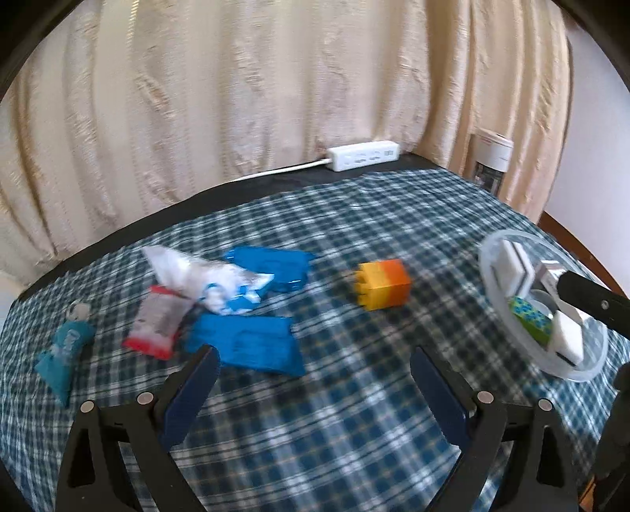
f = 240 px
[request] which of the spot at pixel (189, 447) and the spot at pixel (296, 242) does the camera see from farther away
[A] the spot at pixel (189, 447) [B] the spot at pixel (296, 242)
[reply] B
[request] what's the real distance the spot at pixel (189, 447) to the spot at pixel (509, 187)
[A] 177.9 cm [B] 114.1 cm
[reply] B
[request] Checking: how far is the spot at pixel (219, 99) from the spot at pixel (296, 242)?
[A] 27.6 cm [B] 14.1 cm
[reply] A
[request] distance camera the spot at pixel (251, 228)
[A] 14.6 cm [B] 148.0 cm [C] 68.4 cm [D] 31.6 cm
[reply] D
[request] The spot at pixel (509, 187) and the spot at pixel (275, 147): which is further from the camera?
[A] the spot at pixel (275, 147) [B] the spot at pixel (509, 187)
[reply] B
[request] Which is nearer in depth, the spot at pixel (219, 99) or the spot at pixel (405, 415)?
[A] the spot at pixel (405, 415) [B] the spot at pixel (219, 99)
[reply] A
